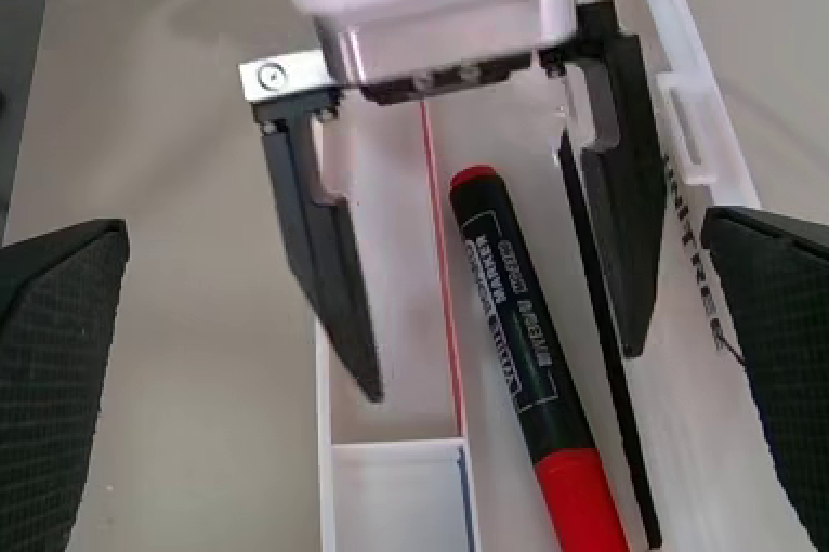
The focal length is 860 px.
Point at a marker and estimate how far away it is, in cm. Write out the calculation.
Position in the image: (527, 338)
Endpoints: (508, 390), (568, 370)
Span in pixels = sqrt((568 - 508)^2 + (390 - 370)^2) = 63 px
Physical span ≈ 1.8 cm
Depth = focal length * physical span / span in pixels = 860 * 1.8 / 63 = 24.6 cm
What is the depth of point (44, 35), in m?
0.338
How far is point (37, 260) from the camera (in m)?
0.081
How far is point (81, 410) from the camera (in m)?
0.085
